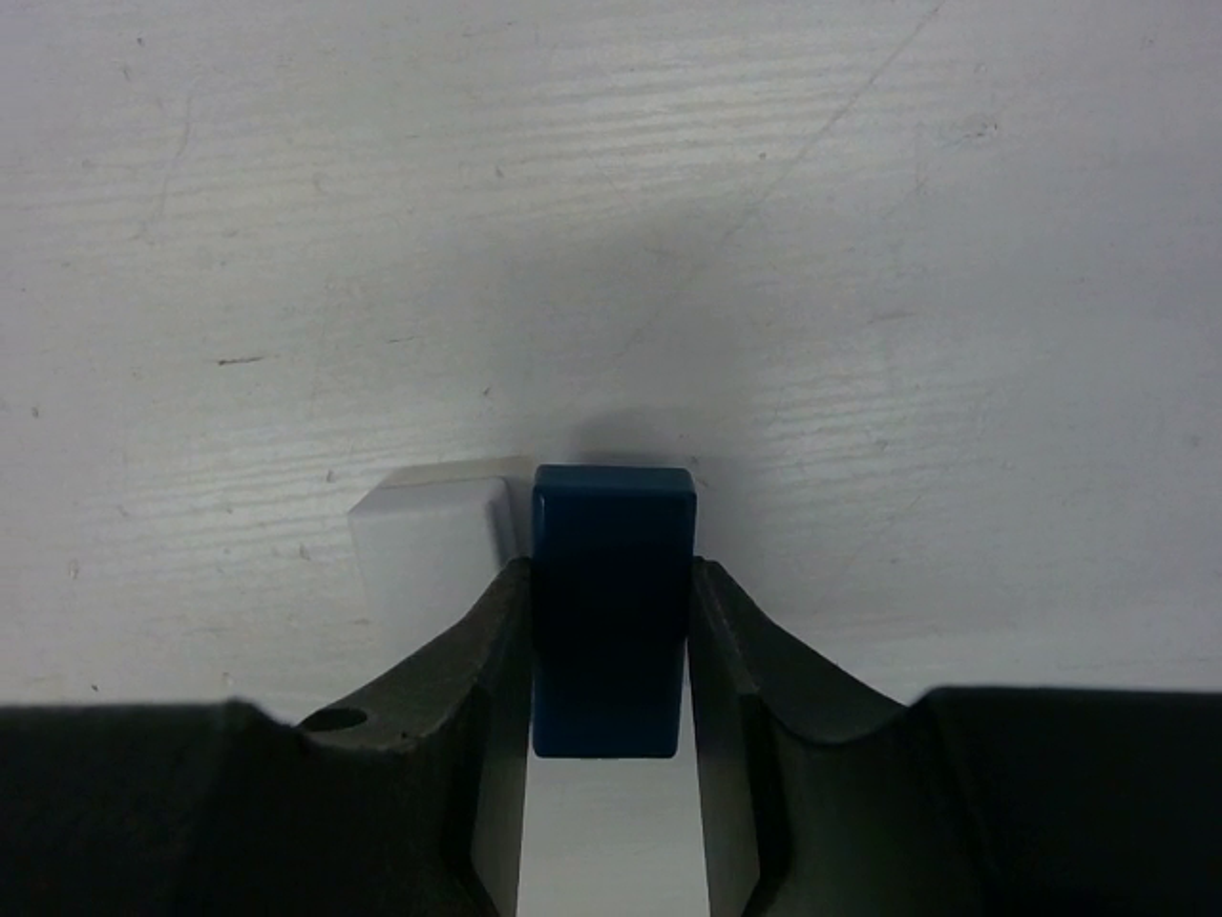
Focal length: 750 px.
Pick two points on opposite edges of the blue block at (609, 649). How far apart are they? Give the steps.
Actual span ~ 5.8 cm
Edges: (607, 757), (615, 467)
Apparent span = sqrt((615 - 607)**2 + (757 - 467)**2) = 290 px
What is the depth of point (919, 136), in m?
0.13
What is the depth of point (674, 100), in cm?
13.2
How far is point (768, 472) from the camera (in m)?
0.15
